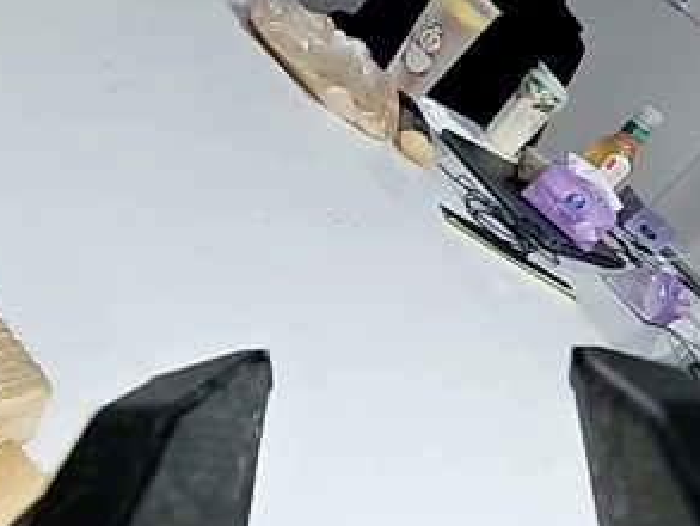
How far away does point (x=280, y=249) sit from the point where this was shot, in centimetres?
roughly 38.0 cm
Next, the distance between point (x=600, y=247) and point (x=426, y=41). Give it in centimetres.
roughly 33.7 cm
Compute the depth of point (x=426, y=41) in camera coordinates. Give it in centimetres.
roughly 88.5 cm
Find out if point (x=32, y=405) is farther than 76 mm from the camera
yep
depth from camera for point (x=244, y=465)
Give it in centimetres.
roughly 9.2 cm
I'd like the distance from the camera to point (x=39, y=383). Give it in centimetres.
roughly 19.2 cm
